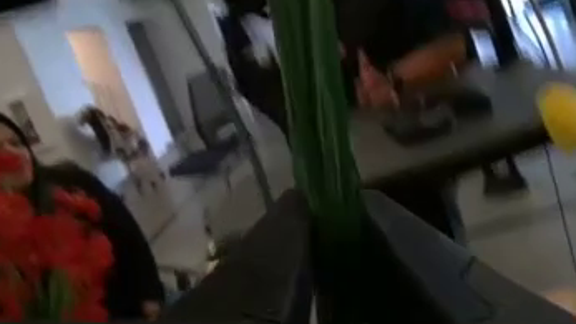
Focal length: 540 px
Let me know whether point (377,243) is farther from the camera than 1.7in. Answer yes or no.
Yes.
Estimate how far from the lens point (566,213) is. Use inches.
I'd estimate 96.2in.
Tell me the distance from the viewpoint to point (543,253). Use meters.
Roughly 2.223m from the viewpoint.
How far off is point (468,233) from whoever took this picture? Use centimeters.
261.0cm, roughly.
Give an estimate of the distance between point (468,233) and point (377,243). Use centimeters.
Close to 268.0cm.
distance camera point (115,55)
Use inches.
185.8in from the camera.
